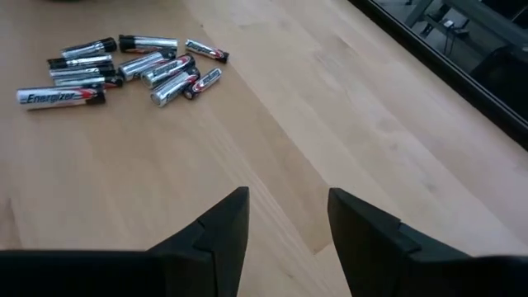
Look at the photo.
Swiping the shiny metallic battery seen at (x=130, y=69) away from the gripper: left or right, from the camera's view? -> left
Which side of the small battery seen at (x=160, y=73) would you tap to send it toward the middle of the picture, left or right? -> left
